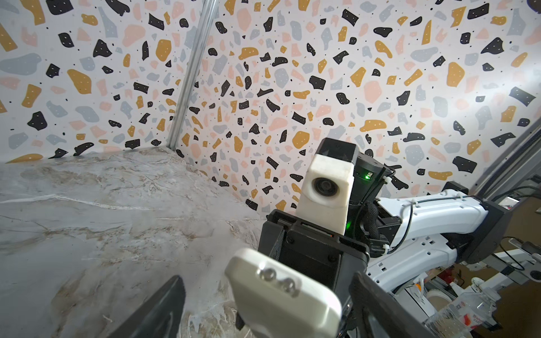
Tell me if point 138,232 is farther away than point 349,282. True or false?
Answer: True
Point 206,224: less than 1 m from camera? True or false?
Answer: True
Which has more distance from the camera: point 442,118 or point 237,170?
Answer: Point 237,170
What's the z-distance of point 68,278 from the camera?
Answer: 0.310 m
Please report the distance between the lens and point 262,34.
Answer: 0.662 m
What's the spatial distance between point 206,224 and point 262,34?
Answer: 0.626 m
